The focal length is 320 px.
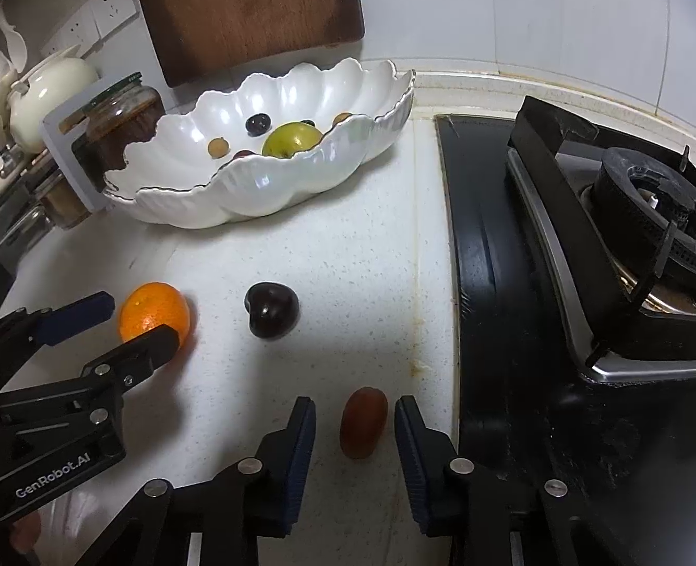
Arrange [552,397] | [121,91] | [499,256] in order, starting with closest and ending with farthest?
[552,397], [499,256], [121,91]

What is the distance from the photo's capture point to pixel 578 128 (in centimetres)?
16.7

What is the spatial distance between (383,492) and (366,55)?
421 millimetres

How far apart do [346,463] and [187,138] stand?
36.5cm

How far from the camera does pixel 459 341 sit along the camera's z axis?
0.144 meters

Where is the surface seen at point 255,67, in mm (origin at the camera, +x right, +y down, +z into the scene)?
(-121, -289, 344)

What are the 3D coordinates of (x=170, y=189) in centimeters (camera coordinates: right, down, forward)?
(-10.0, -5.6, 15.9)

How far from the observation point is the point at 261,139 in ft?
1.071

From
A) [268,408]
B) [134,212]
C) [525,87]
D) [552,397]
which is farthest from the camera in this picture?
[525,87]

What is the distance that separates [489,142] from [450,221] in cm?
13.1

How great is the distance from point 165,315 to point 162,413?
5.4cm

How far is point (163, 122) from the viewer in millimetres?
295

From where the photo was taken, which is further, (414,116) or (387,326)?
(414,116)

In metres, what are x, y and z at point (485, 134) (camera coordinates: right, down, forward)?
(0.132, -0.149, 0.272)

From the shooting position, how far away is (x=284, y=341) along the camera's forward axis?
162 millimetres

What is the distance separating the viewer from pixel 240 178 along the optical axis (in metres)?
0.159

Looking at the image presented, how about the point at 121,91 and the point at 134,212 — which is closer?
the point at 134,212

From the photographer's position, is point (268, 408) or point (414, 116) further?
point (414, 116)

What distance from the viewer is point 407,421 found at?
0.306 ft

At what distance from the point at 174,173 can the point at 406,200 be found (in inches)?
9.56

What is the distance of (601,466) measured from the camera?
0.087 metres

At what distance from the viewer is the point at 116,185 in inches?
8.45

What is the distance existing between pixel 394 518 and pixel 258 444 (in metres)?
0.068
